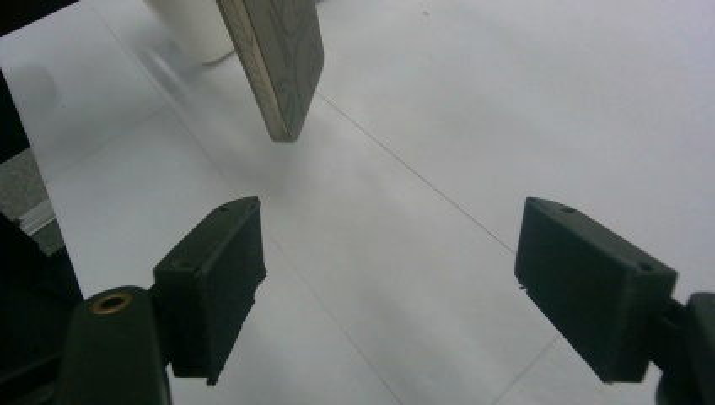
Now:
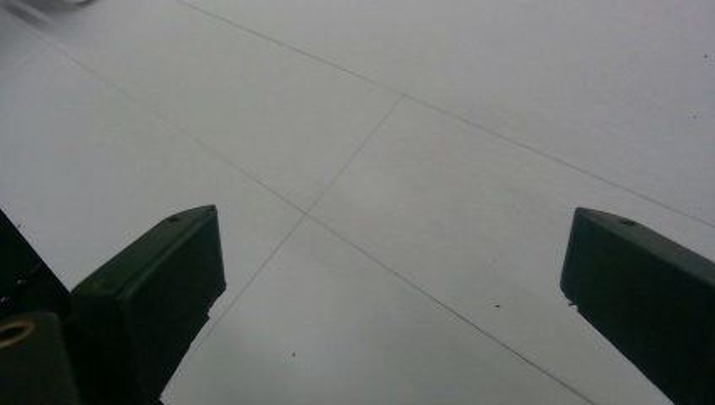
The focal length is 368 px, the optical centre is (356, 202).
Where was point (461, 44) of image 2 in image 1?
[663, 248]
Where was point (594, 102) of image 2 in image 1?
out of view
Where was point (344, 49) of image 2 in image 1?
[503, 210]
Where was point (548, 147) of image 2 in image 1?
out of view
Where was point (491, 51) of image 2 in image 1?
[710, 273]
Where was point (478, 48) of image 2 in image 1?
[689, 261]
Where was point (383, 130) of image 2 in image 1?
[550, 353]
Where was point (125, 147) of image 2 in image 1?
hidden
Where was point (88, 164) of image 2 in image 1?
hidden
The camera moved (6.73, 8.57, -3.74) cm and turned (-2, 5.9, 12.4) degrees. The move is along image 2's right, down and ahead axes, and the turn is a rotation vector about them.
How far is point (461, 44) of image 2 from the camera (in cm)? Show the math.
In image 1: (663, 248)
Lens distortion: small
Corrected for the turn = (663, 248) rotated by (2, -5.9, -12.4) degrees = (605, 174)
Disparity in x = 605 - 461 = 144 px
Pixels from centre = 605 - 356 = 249 px
Depth = (focal length * move right - pixels from centre * move ahead) / disparity = (368 * 6.73 - 249 * (-3.74)) / 144 = (2476.64 - (-931.26)) / 144 = 3407.9 / 144 = 23.7 cm
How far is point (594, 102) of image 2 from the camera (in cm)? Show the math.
In image 1: out of view, so can't triangulate
Depth by eye: about 19.7 cm
